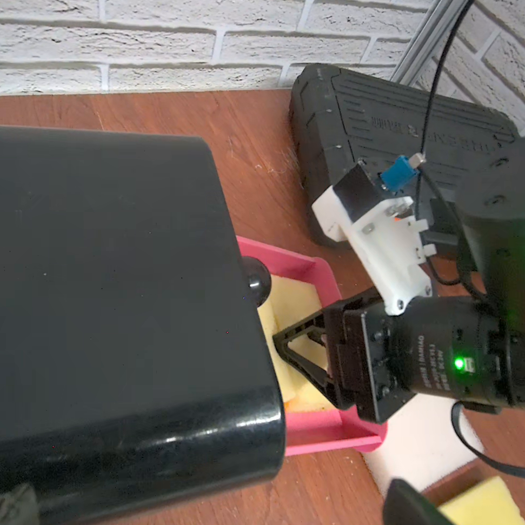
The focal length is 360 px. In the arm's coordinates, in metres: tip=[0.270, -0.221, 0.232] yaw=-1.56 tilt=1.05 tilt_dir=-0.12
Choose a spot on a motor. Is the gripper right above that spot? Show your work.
Motor: at (444, 362)
Going straight down, the gripper lands at: (183, 506)
Offset right in the image ≈ 0.151 m
Offset up in the image ≈ 0.069 m
Image right, in the arm's axes = (cos(yaw), sin(yaw)) = (cos(-1.56), sin(-1.56)) = (0.011, -1.000)
Image up, in the arm's axes = (-sin(yaw), cos(yaw)) = (1.000, 0.011)
Move = offset right × image right + offset up × image up = 0.151 × (0.011, -1.000) + 0.069 × (1.000, 0.011) = (0.071, -0.150) m
Target = tip + move = (0.270, -0.221) + (0.071, -0.150) = (0.341, -0.371) m
Distance to move = √(0.071² + (-0.150)²) = 0.166 m
Lined up (within 0.02 m)? 0.166 ≥ 0.02, so no
